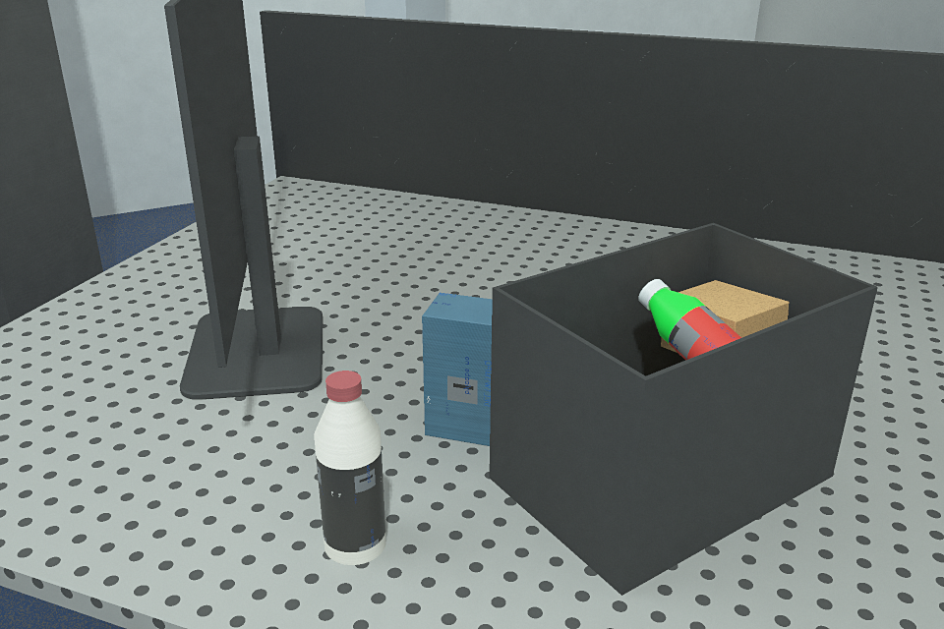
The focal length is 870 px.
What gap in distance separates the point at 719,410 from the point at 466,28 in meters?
1.009

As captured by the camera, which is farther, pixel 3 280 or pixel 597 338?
pixel 3 280

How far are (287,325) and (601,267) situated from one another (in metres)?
0.497

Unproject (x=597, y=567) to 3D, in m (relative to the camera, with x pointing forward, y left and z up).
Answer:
(0.783, -0.113, -0.228)

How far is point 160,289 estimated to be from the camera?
131.4 centimetres

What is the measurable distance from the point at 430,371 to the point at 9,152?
1746 millimetres

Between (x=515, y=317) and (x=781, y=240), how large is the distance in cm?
86.7

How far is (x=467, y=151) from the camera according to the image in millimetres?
1631

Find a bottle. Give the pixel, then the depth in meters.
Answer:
(350, 474), 0.748 meters

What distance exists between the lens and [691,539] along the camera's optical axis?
0.795 metres

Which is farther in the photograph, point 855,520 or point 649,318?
point 649,318

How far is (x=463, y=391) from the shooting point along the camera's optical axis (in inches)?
36.83

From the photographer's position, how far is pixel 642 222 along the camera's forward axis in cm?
156.8

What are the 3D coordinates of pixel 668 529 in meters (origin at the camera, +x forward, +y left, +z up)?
(0.764, -0.172, -0.189)

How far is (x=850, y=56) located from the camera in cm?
133.5

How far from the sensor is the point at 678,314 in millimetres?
824

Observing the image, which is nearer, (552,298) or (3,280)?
(552,298)

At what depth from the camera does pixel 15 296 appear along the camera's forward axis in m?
2.283
